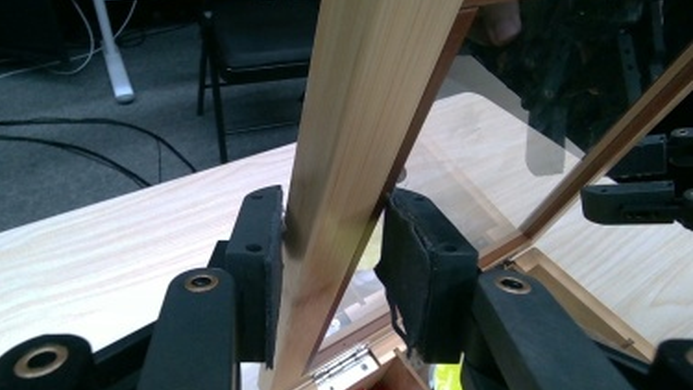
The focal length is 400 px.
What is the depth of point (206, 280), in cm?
7.3
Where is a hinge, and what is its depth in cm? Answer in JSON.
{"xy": [353, 365], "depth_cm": 22.7}
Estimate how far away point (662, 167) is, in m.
0.234
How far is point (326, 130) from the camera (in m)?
0.082
